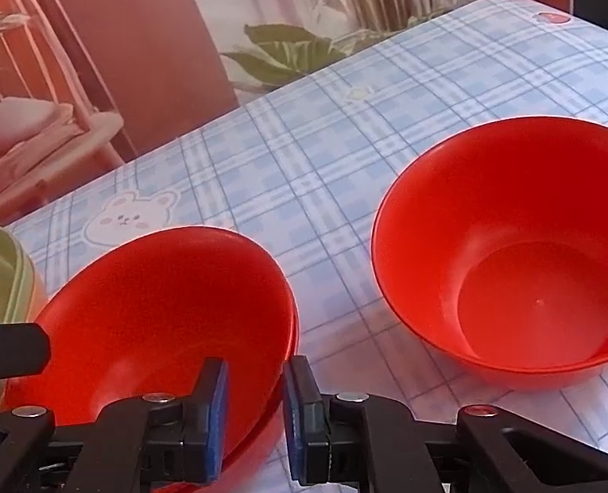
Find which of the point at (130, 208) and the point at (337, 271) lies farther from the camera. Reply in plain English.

The point at (130, 208) is the farther one.

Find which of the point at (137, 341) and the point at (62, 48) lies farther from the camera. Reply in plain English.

The point at (62, 48) is the farther one.

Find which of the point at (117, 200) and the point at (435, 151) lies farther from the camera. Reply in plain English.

The point at (117, 200) is the farther one.

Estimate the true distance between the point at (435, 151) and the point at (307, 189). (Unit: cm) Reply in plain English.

~10.1 cm

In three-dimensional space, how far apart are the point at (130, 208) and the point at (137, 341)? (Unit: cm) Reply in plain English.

Just about 16.2 cm.

